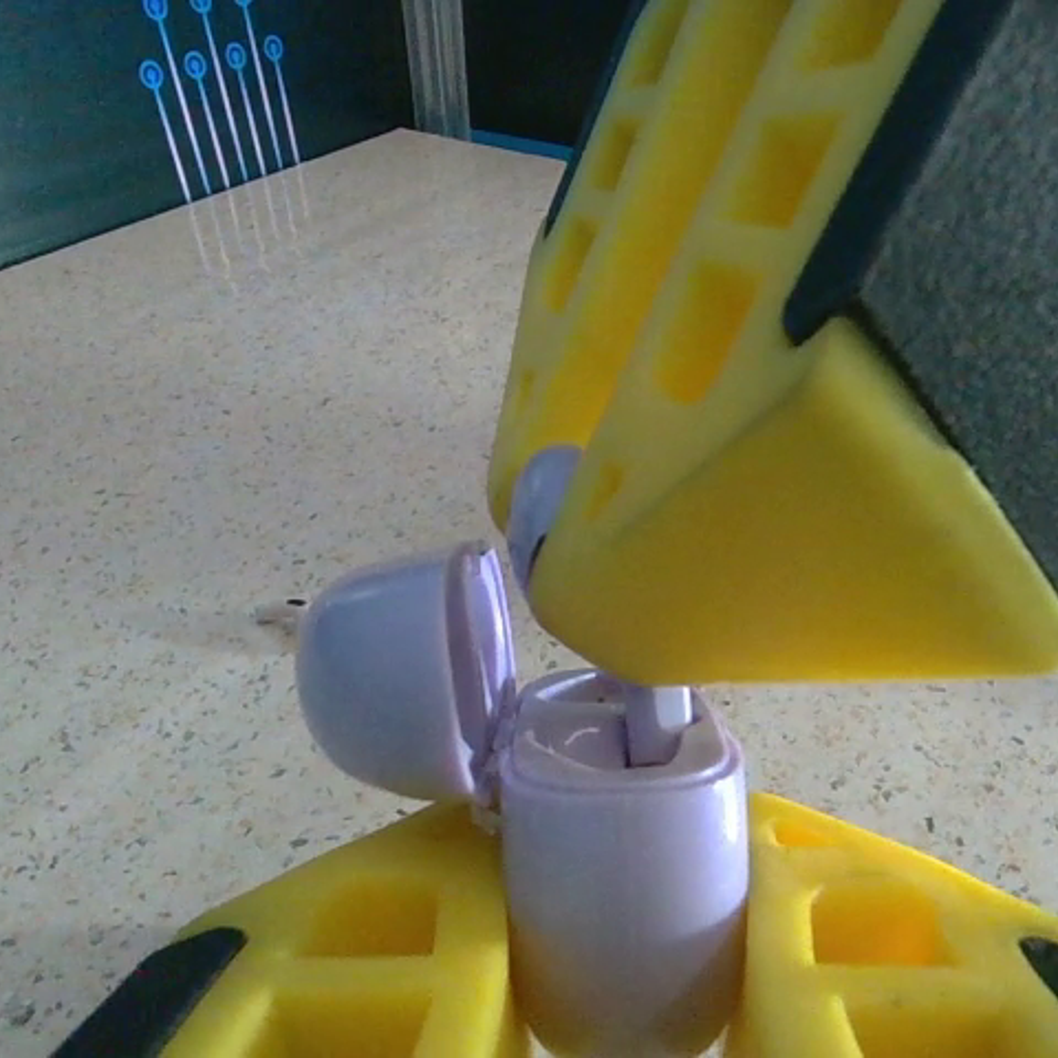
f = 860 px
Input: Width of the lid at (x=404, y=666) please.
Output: 18 millimetres.
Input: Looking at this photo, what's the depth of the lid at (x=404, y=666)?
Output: 63 millimetres.
